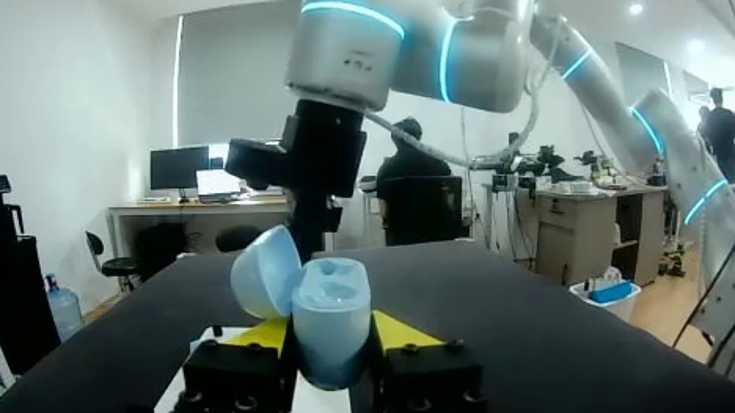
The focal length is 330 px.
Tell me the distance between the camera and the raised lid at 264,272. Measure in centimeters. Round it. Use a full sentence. From the viewpoint of this photo, the raised lid at 264,272 is 11 centimeters away.
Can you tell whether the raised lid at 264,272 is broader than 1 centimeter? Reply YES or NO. YES
